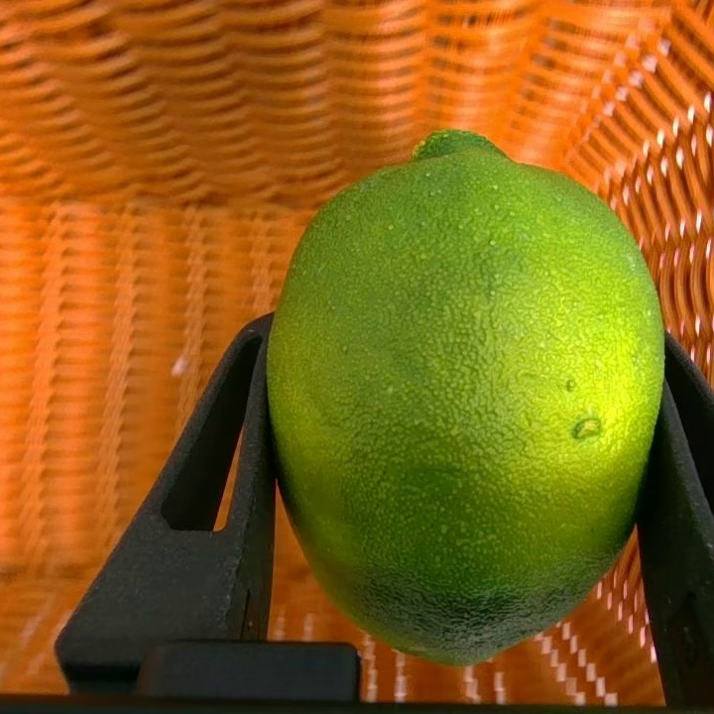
lens-to-orange basket distance:
19.5cm
lens-to-green fruit distance:
8.6cm
straight-line distance the orange basket at x=47, y=167 to the green fruit at x=469, y=343:
16.9cm
the green fruit width, estimated:
6.2cm
